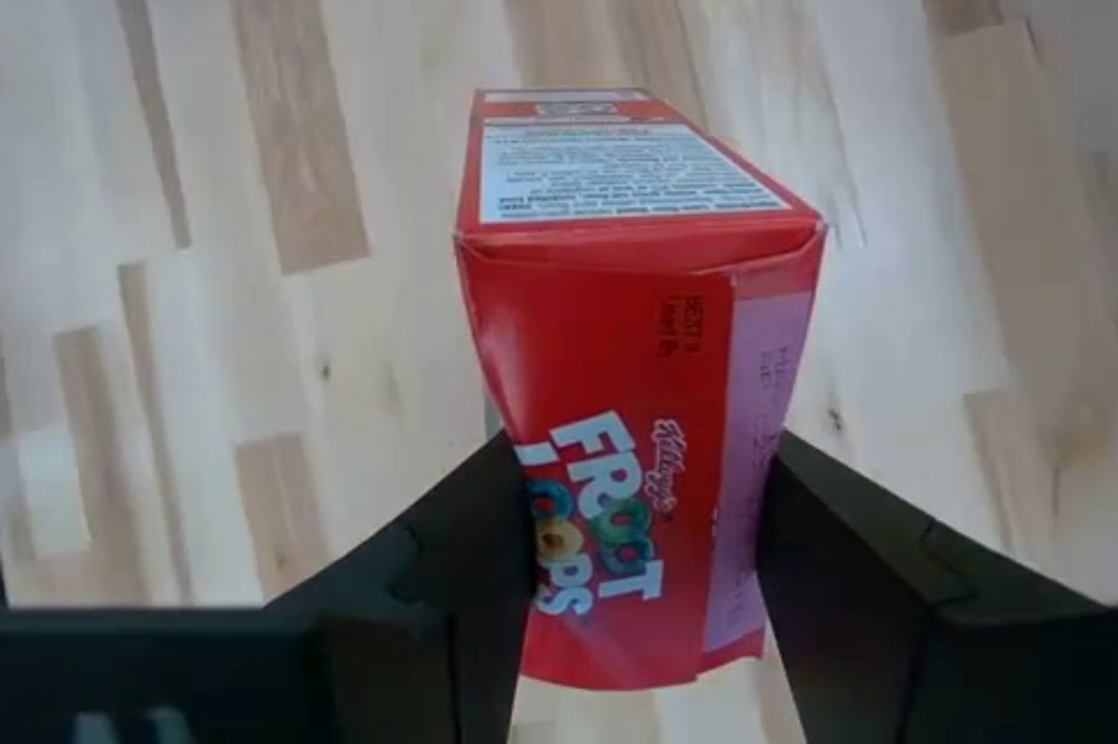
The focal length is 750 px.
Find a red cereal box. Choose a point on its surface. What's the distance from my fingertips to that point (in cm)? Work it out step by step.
Where the fingertips would meet: pixel (635, 462), depth: about 10.9 cm
Red cereal box: pixel (637, 249), depth: about 8.1 cm
Forward = object depth - fingertip depth = 8.1 - 10.9 = -2.8 cm
Right of the fingertips: about -0.3 cm
Down from the fingertips: about -2.8 cm
Distance = sqrt(forward^2 + right^2 + down^2) = sqrt((-2.8)^2 + (-0.3)^2 + (-2.8)^2) = 4.0 cm
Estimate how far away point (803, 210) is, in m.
0.086
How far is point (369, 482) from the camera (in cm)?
35.3
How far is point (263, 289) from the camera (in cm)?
36.1
